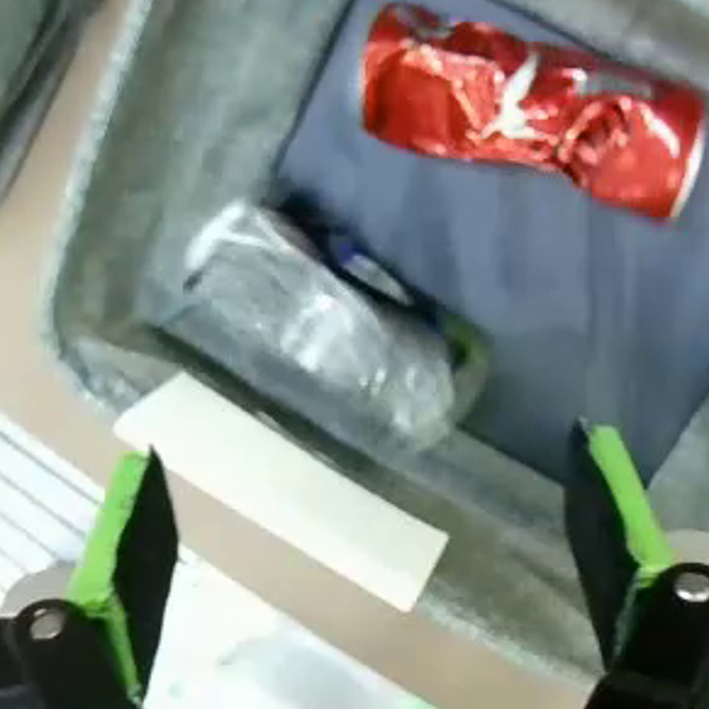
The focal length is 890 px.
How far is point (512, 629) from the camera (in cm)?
30.2
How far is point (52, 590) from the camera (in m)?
0.112
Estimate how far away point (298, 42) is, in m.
0.345
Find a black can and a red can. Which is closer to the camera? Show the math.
Black can: at (354, 259), depth ≈ 36.5 cm
Red can: at (534, 115), depth ≈ 28.6 cm
Compare the depths: 28.6 < 36.5
Closer: red can
